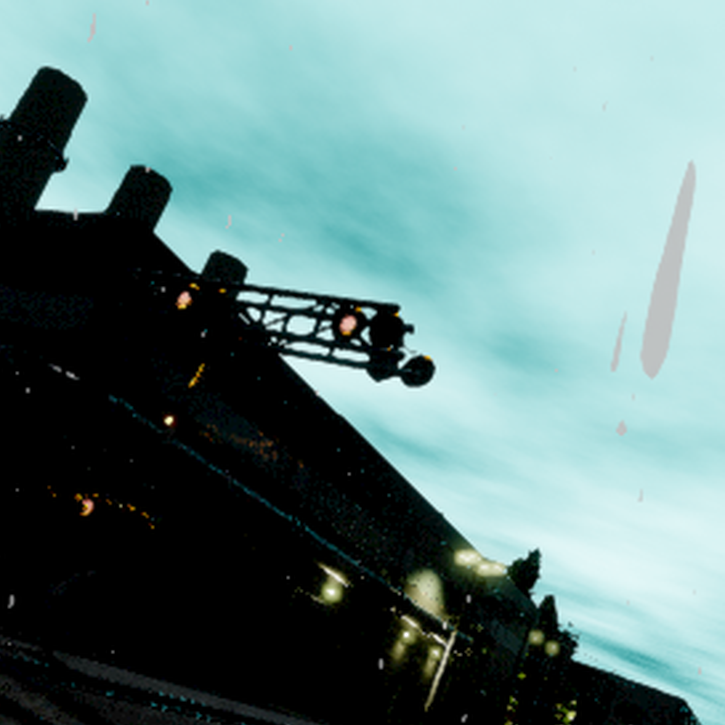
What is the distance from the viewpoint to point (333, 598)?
3449cm

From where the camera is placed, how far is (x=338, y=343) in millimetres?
16037

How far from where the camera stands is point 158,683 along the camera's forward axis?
22570mm

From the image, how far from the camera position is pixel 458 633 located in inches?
1687

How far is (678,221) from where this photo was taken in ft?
3.41

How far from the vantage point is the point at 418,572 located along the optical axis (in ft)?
135
